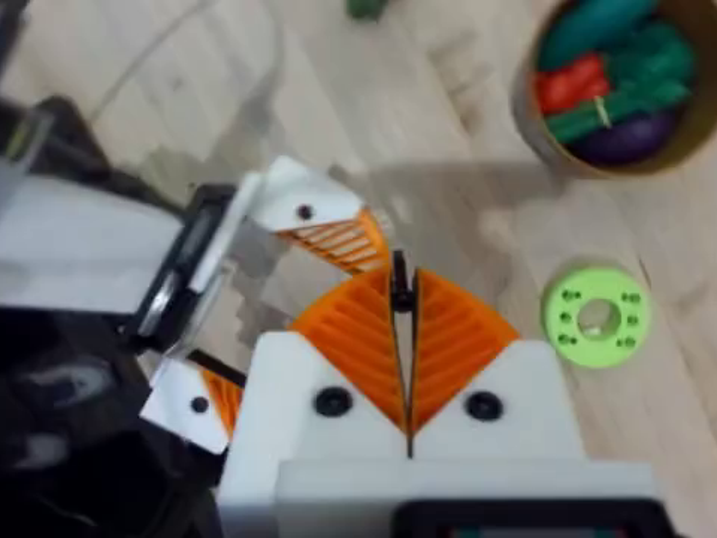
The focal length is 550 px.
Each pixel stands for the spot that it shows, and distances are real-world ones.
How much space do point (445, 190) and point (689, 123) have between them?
19.0 centimetres

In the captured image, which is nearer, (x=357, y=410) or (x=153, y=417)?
(x=357, y=410)

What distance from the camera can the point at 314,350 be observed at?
15.7 centimetres

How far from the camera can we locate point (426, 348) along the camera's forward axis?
0.16 metres

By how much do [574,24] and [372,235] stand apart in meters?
0.21

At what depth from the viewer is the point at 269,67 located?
0.46 metres

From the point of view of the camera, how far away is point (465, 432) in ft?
0.43

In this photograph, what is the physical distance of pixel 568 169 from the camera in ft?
1.49

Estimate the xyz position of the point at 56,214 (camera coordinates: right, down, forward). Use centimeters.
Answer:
(-12.4, -2.3, 23.3)

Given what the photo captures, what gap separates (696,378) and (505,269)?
20.2 cm

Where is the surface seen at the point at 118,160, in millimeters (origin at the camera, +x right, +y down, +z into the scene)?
(-207, -94, 487)

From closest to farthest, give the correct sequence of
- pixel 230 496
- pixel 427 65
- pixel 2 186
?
1. pixel 230 496
2. pixel 2 186
3. pixel 427 65

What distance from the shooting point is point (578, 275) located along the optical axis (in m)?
0.45

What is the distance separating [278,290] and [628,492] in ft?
1.36

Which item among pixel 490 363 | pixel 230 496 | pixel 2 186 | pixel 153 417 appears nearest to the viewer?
pixel 230 496

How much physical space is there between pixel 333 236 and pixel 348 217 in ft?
0.07

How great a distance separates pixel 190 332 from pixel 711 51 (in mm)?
388

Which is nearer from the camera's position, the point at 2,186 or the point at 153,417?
the point at 2,186

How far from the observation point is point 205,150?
47.9 centimetres

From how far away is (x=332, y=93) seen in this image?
462 mm

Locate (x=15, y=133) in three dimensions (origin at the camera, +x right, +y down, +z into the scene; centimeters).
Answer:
(-11.7, -4.6, 19.5)

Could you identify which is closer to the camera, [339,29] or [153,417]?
[153,417]

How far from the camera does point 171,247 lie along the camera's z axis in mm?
291
